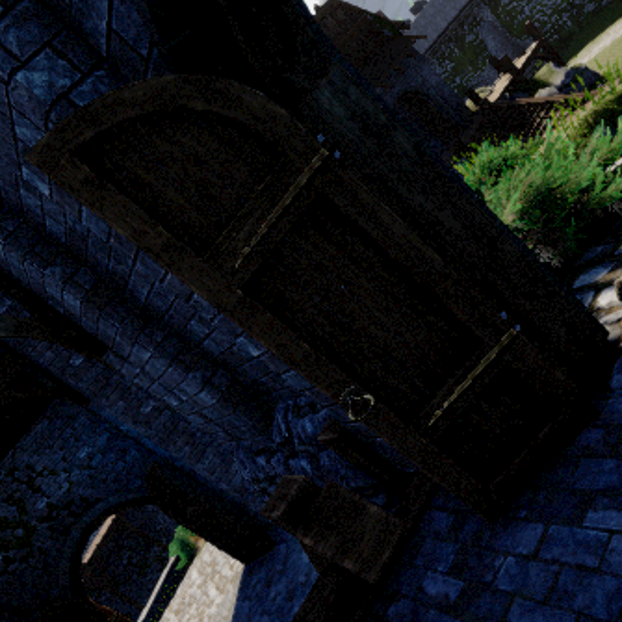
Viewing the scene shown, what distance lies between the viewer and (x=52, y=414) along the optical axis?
1412cm

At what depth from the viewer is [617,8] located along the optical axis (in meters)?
42.4

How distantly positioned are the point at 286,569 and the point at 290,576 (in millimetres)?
440

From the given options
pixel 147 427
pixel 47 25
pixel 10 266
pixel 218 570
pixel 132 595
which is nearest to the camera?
pixel 47 25

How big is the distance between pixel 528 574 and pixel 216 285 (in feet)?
6.20

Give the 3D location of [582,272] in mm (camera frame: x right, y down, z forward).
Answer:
(1972, -260, 4199)

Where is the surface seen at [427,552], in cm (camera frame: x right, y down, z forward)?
(68, 141, 322)

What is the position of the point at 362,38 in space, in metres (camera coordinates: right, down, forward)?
(2.85, -13.19, 32.10)

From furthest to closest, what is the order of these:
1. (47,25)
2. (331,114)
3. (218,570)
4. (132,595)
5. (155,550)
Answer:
(155,550)
(132,595)
(218,570)
(47,25)
(331,114)

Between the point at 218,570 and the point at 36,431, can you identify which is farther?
the point at 218,570

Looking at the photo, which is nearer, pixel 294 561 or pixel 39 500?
pixel 294 561

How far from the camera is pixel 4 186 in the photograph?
516cm

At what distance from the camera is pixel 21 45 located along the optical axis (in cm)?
298

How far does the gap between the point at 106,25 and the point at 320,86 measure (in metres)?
0.94

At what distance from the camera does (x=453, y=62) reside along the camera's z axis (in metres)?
60.0

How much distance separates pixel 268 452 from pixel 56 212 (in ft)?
9.78

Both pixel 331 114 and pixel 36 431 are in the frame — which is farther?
pixel 36 431

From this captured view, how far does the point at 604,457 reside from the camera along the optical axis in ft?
8.47

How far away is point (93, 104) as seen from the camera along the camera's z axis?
253 centimetres

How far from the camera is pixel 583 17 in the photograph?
1949 inches

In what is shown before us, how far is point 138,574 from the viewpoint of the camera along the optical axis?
108 feet

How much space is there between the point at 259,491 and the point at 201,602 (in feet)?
34.9

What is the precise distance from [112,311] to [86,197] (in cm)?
328
